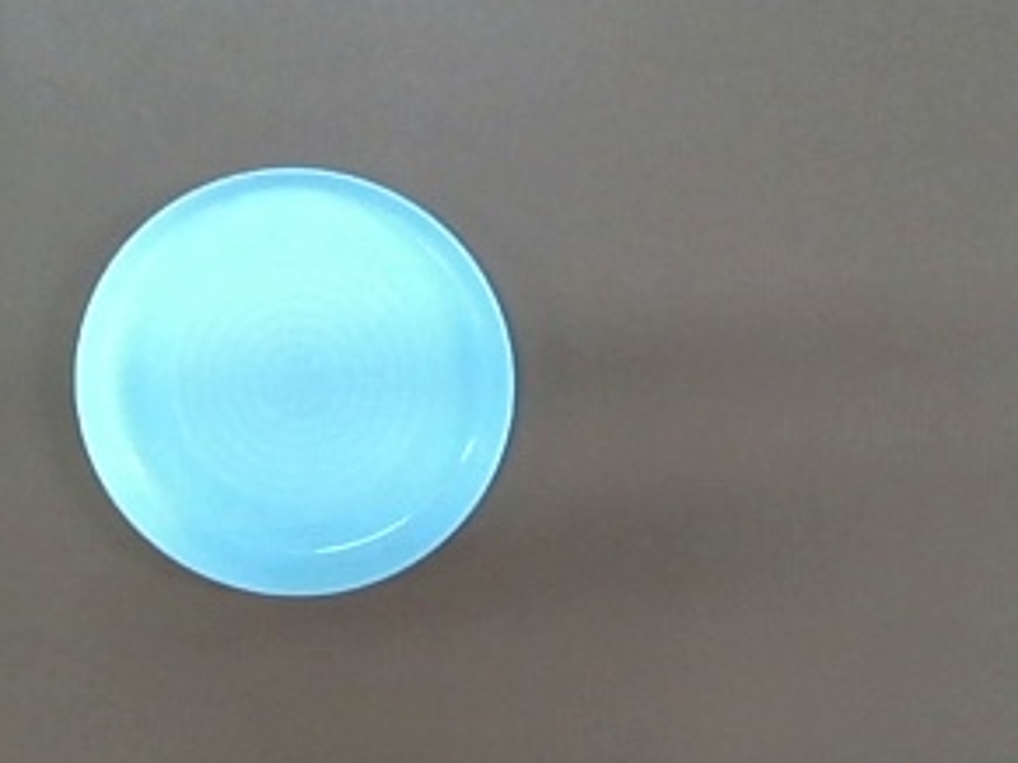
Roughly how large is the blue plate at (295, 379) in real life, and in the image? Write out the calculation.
Actual size ≈ 18.6 cm
Edge pixels: (75, 383), (515, 383)
Size in pixels = 515 - 75 = 440 px
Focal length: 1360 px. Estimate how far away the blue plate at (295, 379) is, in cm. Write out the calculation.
Distance from the camera = focal length · actual size / size in pixels = 1360 · 18.6 / 440 = 57.5 cm
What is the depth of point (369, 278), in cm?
58.1
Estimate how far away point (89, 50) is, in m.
0.558
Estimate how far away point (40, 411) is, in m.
0.587
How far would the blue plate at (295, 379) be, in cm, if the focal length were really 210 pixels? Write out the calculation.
Distance from the camera = focal length · actual size / size in pixels = 210 · 18.6 / 440 = 8.9 cm
